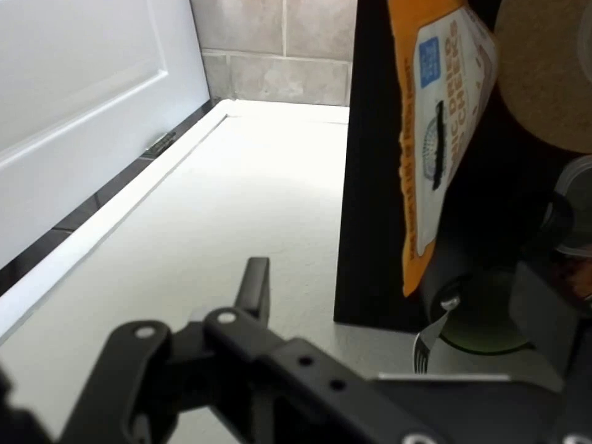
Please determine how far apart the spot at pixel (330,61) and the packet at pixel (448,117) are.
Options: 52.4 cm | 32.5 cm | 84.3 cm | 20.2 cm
84.3 cm
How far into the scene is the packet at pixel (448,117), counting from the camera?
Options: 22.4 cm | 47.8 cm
22.4 cm
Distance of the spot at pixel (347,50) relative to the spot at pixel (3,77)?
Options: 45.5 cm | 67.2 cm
67.2 cm
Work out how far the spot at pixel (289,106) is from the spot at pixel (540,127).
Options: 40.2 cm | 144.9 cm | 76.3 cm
76.3 cm
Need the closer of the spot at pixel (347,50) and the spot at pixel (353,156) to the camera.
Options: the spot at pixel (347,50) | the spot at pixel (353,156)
the spot at pixel (353,156)
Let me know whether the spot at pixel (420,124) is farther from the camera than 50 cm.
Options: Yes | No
No
